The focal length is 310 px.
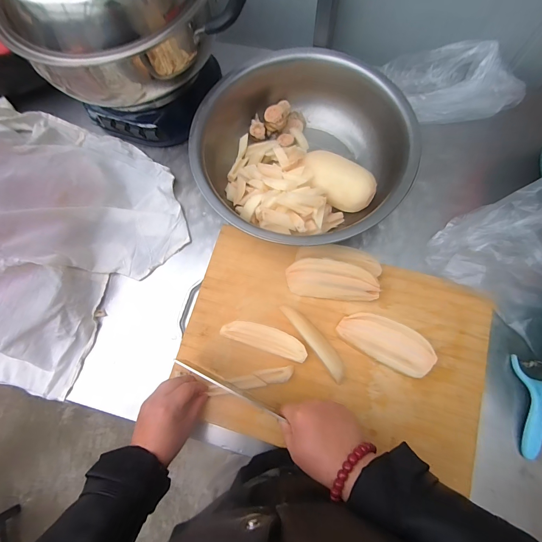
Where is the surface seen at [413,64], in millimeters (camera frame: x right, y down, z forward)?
(297, -429, 643)

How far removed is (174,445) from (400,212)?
0.528 m

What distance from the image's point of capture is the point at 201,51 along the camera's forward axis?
1.735 ft

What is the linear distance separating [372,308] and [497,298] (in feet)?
0.608

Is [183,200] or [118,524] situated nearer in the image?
[118,524]

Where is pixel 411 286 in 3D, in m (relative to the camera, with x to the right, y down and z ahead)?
(0.236, 0.026, 0.518)

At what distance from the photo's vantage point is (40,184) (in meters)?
0.511

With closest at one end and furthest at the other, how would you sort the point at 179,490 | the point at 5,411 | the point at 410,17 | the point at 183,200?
the point at 183,200 < the point at 410,17 < the point at 179,490 < the point at 5,411

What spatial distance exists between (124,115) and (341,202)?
1.449ft

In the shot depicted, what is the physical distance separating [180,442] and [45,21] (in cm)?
61.8

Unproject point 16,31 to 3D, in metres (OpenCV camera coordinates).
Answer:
(-0.367, -0.346, 0.446)

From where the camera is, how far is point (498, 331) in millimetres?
521

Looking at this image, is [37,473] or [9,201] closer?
[9,201]

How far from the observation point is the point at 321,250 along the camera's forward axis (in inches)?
20.75

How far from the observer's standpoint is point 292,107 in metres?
0.633

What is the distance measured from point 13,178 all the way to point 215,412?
487mm

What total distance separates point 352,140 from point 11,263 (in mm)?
617

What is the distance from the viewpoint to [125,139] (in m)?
0.648

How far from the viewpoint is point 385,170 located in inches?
21.31

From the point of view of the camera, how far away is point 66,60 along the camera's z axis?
445mm

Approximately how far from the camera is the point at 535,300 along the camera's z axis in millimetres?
473

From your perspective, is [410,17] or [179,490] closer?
[410,17]

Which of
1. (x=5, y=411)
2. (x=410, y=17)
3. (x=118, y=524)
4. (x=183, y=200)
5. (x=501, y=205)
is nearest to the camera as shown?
(x=118, y=524)
